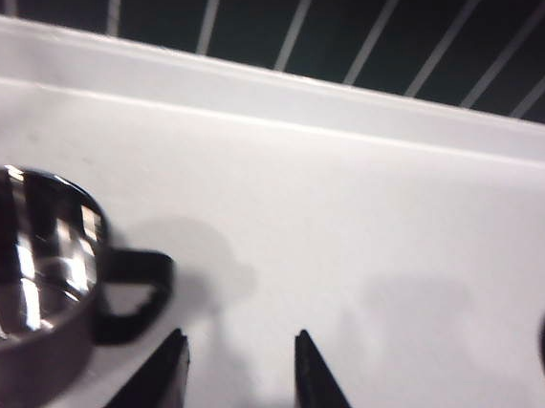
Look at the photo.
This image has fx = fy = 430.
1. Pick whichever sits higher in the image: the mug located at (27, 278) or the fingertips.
In the image, the mug located at (27, 278) appears higher than the fingertips.
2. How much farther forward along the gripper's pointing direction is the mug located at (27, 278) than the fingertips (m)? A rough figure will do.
Roughly 0.12 m.
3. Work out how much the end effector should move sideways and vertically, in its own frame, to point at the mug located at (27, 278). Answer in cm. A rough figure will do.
It's 15 cm left and 10 cm down in the gripper's frame.
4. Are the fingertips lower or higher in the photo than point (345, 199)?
In the photo, the fingertips appear lower than point (345, 199).
